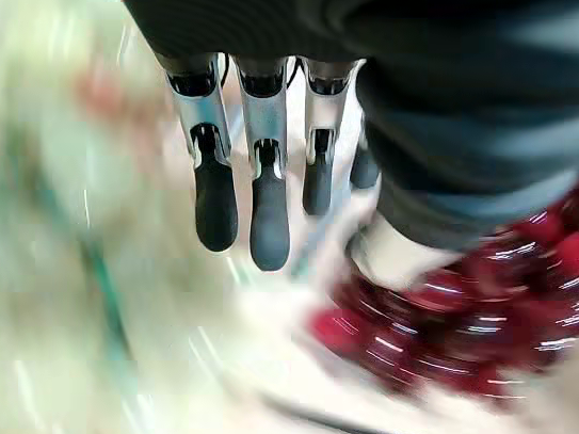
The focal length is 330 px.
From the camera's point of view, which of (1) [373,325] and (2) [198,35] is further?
(1) [373,325]

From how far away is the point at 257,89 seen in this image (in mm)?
108

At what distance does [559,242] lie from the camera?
5.55 inches

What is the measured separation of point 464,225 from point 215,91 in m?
0.086

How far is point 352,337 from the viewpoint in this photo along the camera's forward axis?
0.541 ft

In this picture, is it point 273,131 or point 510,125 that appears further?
point 273,131

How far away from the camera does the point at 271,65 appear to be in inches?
3.87

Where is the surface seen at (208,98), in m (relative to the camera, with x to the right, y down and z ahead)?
(-0.026, -0.038, 0.111)

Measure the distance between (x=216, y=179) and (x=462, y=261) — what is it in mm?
105

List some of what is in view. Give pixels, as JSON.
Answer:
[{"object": "red grapes", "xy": [482, 314]}]

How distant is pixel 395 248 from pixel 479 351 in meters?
0.077

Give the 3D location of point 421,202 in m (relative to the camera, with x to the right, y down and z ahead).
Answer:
(0.023, -0.003, 0.059)

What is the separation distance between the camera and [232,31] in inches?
2.68

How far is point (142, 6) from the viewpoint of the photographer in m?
0.064

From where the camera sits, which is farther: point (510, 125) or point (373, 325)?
point (373, 325)

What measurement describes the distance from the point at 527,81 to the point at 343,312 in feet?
0.484

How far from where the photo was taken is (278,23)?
62 millimetres

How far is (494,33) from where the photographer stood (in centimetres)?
3.8
